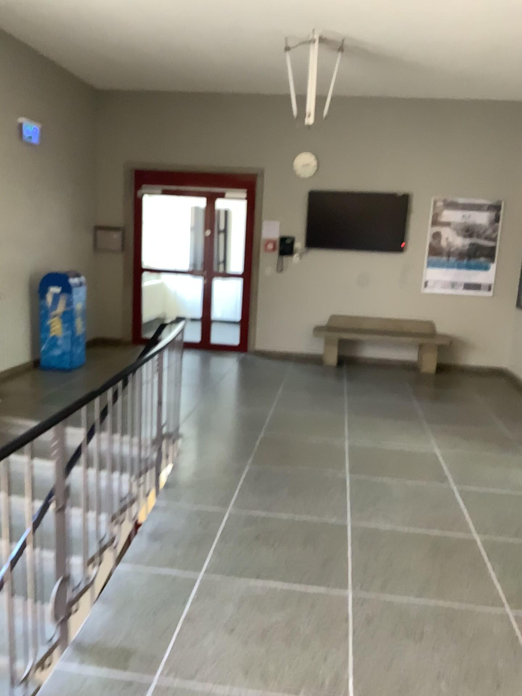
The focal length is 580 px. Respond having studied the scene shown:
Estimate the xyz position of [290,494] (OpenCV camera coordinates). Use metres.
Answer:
(0.19, 0.95, 3.59)

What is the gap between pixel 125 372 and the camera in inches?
122

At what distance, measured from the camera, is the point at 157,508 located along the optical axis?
3369 mm

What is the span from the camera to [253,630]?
7.63 ft

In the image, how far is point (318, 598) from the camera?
101 inches

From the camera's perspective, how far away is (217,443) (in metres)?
4.43

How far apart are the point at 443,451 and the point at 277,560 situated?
6.74ft

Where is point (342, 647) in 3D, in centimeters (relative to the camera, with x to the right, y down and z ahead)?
(32, 119, 226)

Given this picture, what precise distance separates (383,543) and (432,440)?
1785 mm

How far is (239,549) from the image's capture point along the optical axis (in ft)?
9.64

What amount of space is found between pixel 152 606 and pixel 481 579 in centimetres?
153

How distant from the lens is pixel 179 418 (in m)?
4.93

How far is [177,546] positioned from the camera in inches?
116

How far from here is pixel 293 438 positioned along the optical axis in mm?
4629

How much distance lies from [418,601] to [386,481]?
1298mm

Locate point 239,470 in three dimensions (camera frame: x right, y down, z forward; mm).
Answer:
(-140, 879, 3945)
